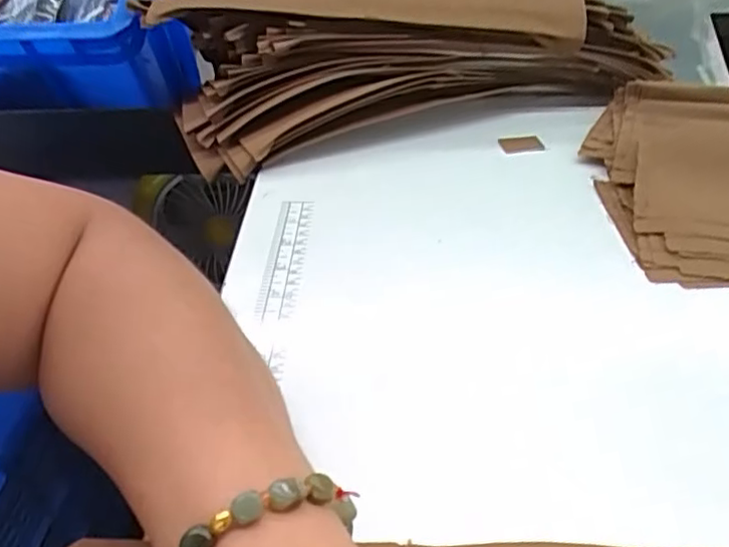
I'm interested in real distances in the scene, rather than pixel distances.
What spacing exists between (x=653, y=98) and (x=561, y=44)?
0.275 ft

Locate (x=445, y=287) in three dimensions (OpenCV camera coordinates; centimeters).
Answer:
(6.7, 1.2, 53.0)

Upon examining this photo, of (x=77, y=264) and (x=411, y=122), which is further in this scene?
(x=411, y=122)

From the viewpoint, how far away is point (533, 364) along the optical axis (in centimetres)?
53.4

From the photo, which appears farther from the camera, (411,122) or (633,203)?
(411,122)

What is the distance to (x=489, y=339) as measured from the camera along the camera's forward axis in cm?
54.0

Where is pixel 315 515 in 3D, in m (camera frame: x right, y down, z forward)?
(-0.016, 0.081, 0.214)

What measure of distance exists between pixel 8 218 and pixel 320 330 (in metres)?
0.314

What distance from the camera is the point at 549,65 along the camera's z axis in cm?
53.1

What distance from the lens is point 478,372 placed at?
1.813 feet

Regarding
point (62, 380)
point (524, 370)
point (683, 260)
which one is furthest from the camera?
point (524, 370)

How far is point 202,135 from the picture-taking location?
0.500 meters

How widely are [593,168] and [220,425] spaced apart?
1.138ft

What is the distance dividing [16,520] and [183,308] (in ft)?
1.952

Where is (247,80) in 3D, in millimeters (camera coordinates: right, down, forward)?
(-91, -150, 496)

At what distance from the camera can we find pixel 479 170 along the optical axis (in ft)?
1.604

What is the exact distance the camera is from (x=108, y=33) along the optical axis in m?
0.532

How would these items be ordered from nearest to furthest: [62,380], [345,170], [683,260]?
1. [62,380]
2. [683,260]
3. [345,170]

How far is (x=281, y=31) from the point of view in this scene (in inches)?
19.45

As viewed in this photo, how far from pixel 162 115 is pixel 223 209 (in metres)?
0.291

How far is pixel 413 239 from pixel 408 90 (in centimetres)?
11.7

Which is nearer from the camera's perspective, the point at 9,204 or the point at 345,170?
the point at 9,204

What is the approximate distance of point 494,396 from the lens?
55.2cm
